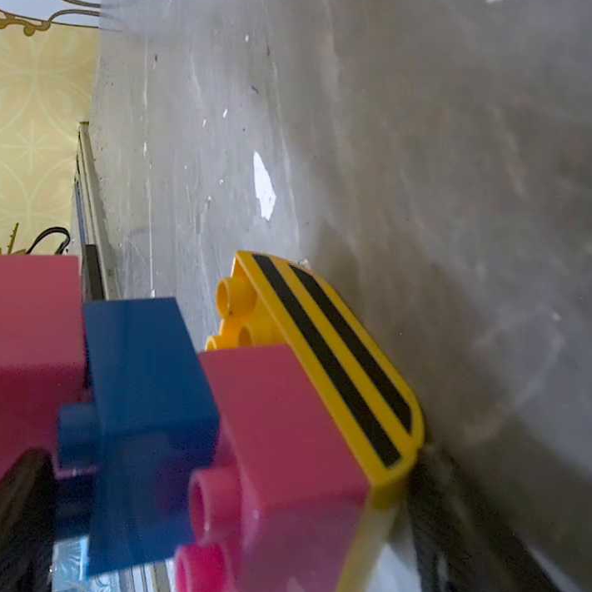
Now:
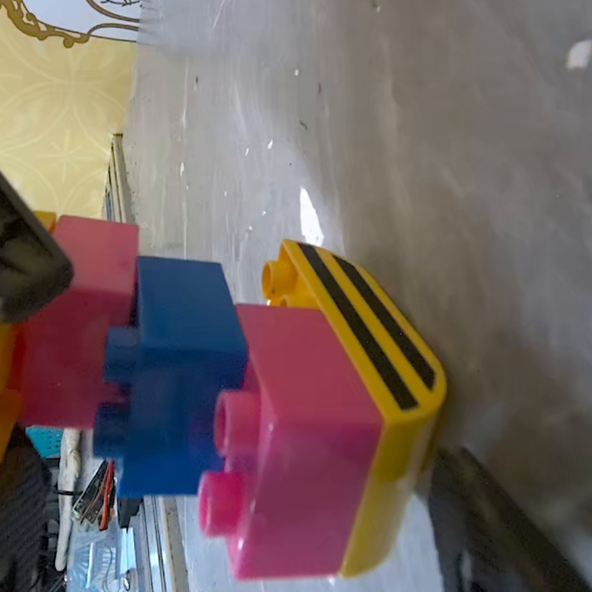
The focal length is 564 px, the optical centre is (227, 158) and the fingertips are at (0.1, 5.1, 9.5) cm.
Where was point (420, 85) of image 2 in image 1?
[358, 36]
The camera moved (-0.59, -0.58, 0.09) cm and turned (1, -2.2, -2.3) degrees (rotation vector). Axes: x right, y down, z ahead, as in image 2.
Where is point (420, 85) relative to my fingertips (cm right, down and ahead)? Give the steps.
Same point in image 1: (358, 36)
Lens distortion: small
With the camera's turn undone = (358, 36) rotated by (-1, 2.2, 2.3) degrees = (385, 51)
Disparity in x = 385 - 420 = -35 px
Pixels from centre = 385 - 227 = 158 px
Depth = (focal length * move right - pixels from centre * move ahead) / disparity = (564 * (-0.59) - 158 * 0.09) / (-35) = (-332.76 - 14.22) / (-35) = -346.98 / (-35) = 9.9 cm
Right of the camera = (x - centre x) * depth / focal length = (420 - 227) * 9.9 / 564 = 3.4 cm
Down from the camera = (y - centre y) * depth / focal length = (85 - 158) * 9.9 / 564 = -1.3 cm
Offset = (right, down, depth) - fingertips = (3.4, -1.3, 9.9) - (0.1, 5.1, 9.5) = (3.3, -6.4, 0.4) cm
Is that point where the fingertips would close? no
